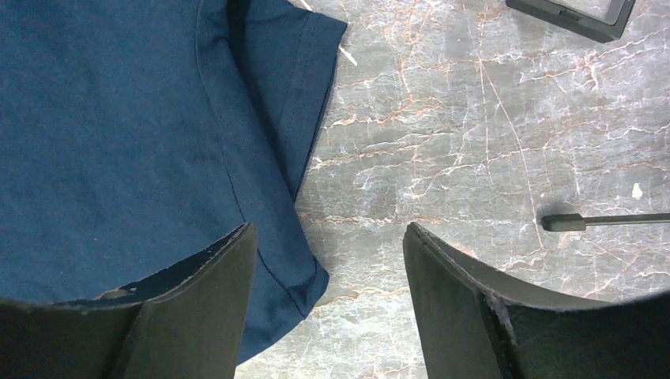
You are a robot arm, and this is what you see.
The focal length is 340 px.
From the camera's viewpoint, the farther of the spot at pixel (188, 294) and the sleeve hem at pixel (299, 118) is the sleeve hem at pixel (299, 118).
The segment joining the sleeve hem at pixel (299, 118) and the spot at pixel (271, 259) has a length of 81 mm.
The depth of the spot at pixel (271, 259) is 190 mm.
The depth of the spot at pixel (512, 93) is 206 mm.
